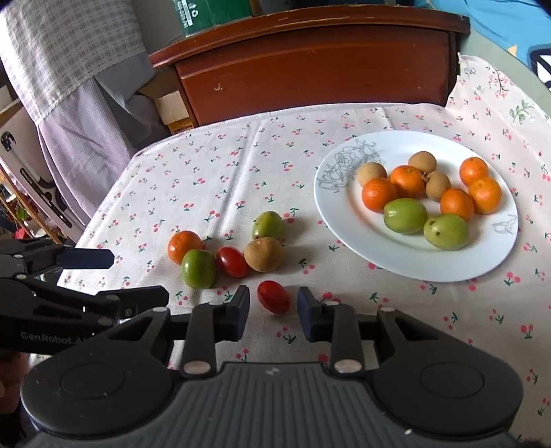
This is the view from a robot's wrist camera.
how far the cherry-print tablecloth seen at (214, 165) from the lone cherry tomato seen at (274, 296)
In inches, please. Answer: Around 8.7 inches.
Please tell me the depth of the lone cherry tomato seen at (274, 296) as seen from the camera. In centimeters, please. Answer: Maybe 16.6 centimeters.
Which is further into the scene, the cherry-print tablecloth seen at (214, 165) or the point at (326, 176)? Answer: It would be the cherry-print tablecloth seen at (214, 165).
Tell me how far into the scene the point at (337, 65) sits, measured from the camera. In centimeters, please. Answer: Estimated at 30.5 centimeters.
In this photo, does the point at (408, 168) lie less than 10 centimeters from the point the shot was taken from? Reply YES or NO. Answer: NO
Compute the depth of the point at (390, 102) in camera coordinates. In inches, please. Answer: I'd say 13.1 inches.
